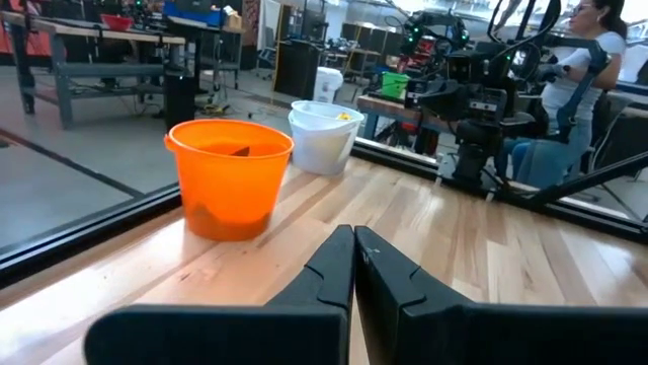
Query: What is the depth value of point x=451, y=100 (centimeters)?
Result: Depth: 53.5 cm.
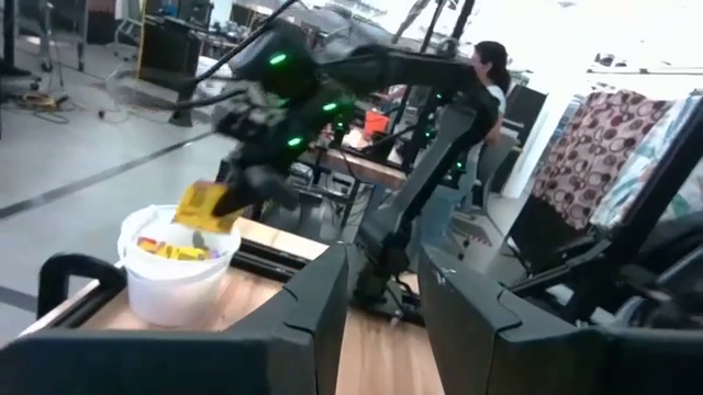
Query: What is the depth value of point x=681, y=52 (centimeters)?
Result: Depth: 398.7 cm.
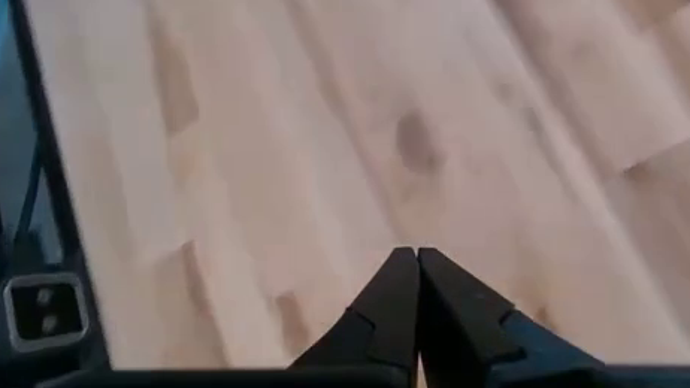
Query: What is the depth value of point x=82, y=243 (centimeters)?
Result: Depth: 35.8 cm.
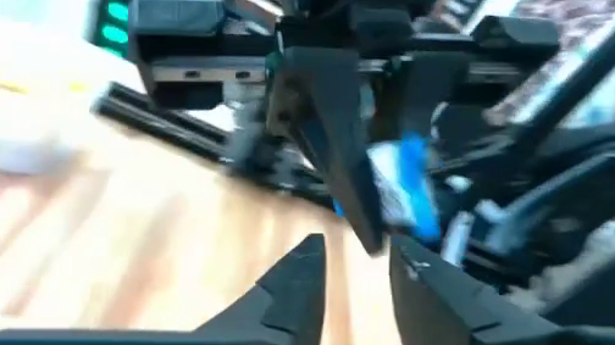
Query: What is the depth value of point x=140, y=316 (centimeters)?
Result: Depth: 40.5 cm.
